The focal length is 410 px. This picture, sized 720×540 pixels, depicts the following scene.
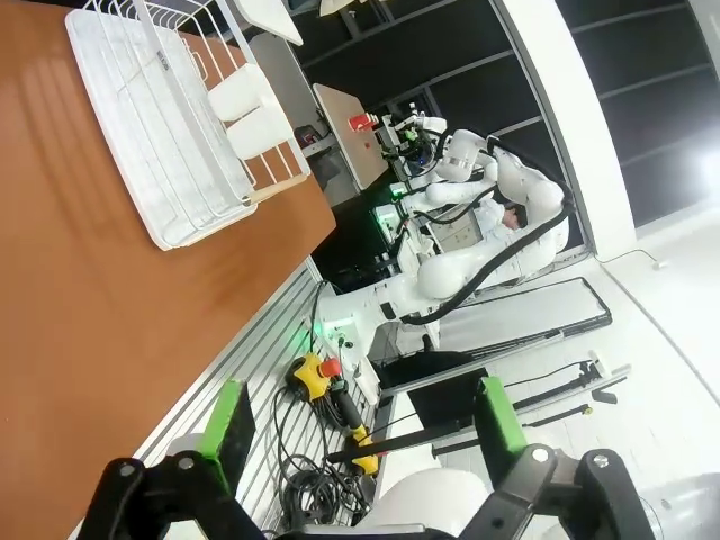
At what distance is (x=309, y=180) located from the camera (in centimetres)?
113.0

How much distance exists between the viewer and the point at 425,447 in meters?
1.28

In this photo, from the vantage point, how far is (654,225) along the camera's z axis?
4130 millimetres

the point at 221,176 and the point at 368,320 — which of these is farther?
the point at 368,320

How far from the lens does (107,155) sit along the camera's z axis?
448 mm

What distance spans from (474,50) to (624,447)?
13.345ft

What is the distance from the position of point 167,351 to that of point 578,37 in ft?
16.18

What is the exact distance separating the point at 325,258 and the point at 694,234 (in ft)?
13.93

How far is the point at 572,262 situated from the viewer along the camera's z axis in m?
4.32

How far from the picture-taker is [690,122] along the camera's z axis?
3562mm

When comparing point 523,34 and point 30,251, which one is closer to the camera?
point 30,251

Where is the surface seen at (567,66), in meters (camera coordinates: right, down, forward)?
(2.195, -2.200, 3.512)

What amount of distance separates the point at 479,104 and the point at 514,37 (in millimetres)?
875

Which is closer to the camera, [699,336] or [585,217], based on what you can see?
[699,336]

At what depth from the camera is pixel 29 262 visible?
12.03 inches

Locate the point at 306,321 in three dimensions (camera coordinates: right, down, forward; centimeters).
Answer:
(-12.8, 11.0, 99.6)

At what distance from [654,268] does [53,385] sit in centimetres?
468.2

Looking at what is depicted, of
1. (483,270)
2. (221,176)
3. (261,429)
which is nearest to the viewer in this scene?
(221,176)

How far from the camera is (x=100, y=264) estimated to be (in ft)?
1.30

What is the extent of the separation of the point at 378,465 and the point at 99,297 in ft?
2.62

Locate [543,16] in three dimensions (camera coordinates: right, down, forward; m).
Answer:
(1.943, -2.726, 3.363)

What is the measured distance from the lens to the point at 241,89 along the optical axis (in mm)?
638

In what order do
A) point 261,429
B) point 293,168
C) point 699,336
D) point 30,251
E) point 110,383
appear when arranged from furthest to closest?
1. point 699,336
2. point 293,168
3. point 261,429
4. point 110,383
5. point 30,251
